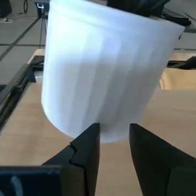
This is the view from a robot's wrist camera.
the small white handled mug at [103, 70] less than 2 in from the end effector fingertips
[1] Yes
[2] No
1
